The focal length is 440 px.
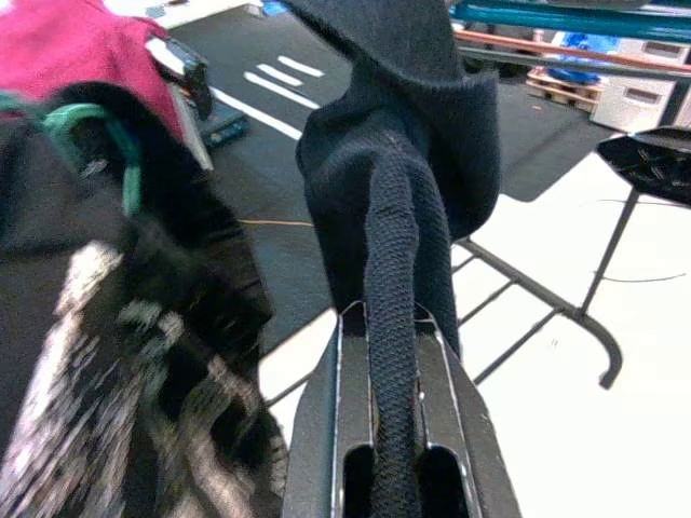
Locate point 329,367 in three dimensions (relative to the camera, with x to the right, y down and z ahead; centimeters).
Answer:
(-0.3, 1.9, 7.5)

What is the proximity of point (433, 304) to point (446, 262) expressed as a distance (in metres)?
0.01

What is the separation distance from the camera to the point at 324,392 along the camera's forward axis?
0.07 meters

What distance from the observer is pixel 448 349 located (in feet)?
0.26

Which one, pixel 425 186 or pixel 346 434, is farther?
pixel 425 186

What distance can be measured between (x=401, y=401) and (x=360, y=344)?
0.01m

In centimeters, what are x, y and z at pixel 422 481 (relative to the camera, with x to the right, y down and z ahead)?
(1.1, 3.3, 6.6)

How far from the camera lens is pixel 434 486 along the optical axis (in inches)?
2.54

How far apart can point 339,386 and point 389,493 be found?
0.057 feet

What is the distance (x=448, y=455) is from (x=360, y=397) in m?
0.01

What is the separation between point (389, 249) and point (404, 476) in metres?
0.04

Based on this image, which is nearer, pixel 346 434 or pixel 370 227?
pixel 346 434

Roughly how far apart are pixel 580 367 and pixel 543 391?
0.311 feet

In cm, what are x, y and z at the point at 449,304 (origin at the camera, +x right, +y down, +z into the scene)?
(2.4, 1.1, 10.5)

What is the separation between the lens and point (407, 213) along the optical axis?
3.39 inches

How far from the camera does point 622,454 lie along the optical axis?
0.77 m

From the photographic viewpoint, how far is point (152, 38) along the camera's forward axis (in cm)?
108.4

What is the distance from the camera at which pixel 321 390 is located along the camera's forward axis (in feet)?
0.24

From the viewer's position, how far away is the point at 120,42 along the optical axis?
41.25 inches

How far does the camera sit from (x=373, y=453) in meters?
0.06

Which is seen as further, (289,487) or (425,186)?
(425,186)
